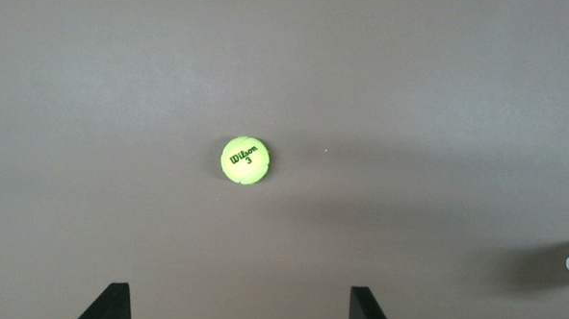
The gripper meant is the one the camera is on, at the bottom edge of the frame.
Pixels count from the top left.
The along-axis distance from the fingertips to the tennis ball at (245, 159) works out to 13.9 inches.
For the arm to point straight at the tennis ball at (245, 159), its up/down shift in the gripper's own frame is 1.6 inches up.
